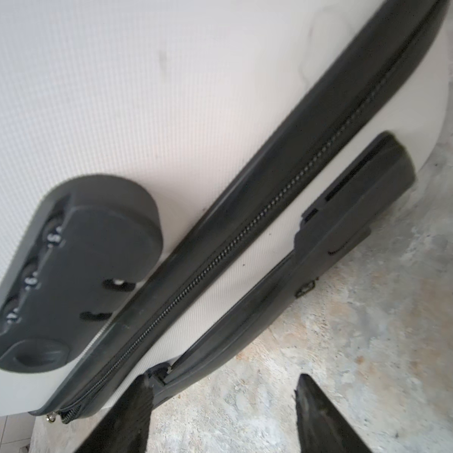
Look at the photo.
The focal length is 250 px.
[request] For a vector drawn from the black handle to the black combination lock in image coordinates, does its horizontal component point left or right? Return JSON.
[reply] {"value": "left"}
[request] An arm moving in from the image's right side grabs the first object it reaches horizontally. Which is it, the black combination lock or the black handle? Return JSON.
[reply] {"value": "the black handle"}
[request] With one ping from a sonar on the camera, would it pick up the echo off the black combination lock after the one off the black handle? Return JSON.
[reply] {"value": "no"}
